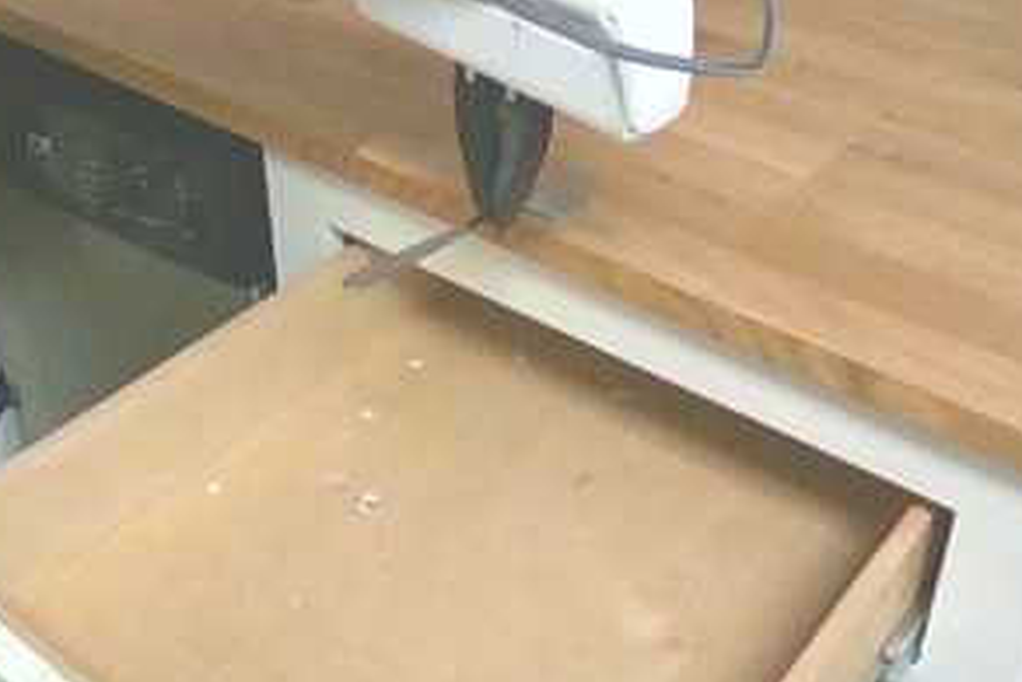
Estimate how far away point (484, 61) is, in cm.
66.1
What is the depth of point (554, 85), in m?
0.633
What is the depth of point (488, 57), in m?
0.658
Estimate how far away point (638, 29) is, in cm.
58.0
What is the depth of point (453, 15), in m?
0.665
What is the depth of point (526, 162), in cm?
69.6
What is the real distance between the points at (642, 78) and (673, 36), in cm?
2.5
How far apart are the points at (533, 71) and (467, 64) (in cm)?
5.4
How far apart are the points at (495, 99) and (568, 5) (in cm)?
8.4
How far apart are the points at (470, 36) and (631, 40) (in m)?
0.106
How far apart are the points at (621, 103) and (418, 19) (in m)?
0.130
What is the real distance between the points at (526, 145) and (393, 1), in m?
0.099
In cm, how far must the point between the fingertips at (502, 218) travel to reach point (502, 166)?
4.4
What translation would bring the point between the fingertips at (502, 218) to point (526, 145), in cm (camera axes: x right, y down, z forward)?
1.1, -3.7, -4.6
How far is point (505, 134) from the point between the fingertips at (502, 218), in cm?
6.3
